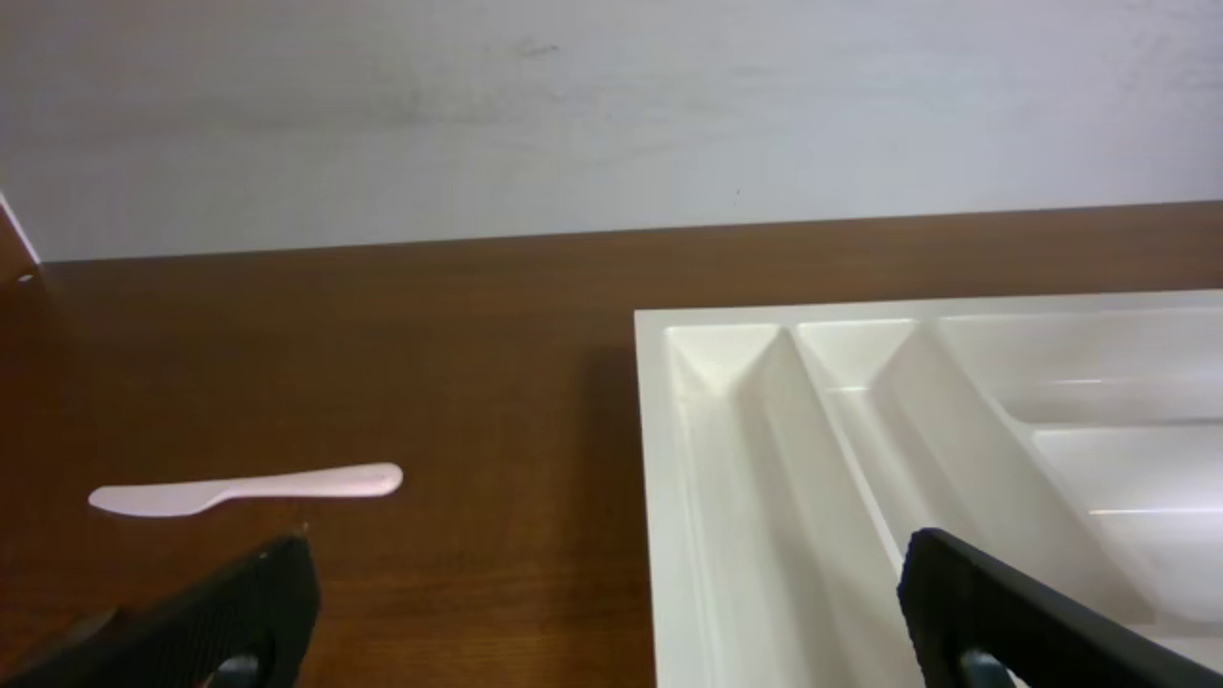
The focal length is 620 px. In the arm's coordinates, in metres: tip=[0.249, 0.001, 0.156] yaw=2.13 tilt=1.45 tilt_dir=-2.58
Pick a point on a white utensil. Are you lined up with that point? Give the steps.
White utensil: pixel (358, 480)
Where the gripper would land, going straight down: below the image
Gap right in the image ≈ -0.146 m
Gap up in the image ≈ 0.183 m
Image right, in the arm's axes = (cos(yaw), sin(yaw)) = (cos(2.13), sin(2.13)) = (-0.531, 0.848)
Image up, in the arm's axes = (-sin(yaw), cos(yaw)) = (-0.848, -0.531)
Move = gap right × image right + gap up × image up = -0.146 × (-0.531, 0.848) + 0.183 × (-0.848, -0.531) = (-0.078, -0.221) m
Target = tip + move = (0.249, 0.001) + (-0.078, -0.221) = (0.171, -0.220) m
Length of the move = √((-0.078)² + (-0.221)²) = 0.234 m
Lined up (within 0.02 m)? 0.234 ≥ 0.02, so no
